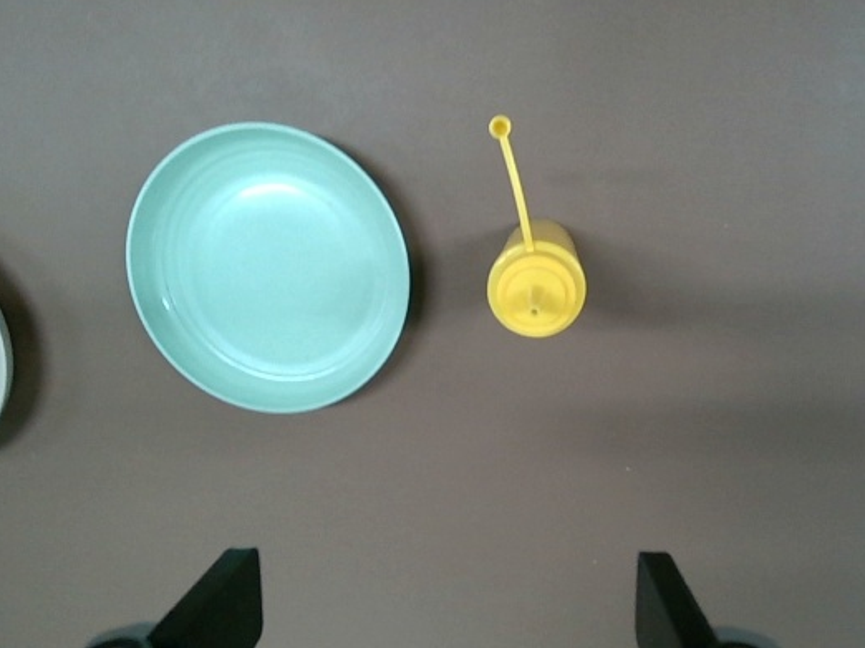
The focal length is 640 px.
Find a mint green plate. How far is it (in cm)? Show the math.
Position in the image: (267, 262)
Endpoints: (162, 162), (373, 372)
Apparent size = sqrt((373 - 162)**2 + (372 - 162)**2) = 298 px
True size ~ 19.7 cm
Distance = focal length * true size / apparent size = 640 * 19.7 / 298 = 42.3 cm
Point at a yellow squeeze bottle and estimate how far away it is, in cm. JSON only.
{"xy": [536, 284], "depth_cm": 29.7}
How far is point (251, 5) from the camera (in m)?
0.418
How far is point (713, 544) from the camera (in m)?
0.489
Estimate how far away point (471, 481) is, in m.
0.491
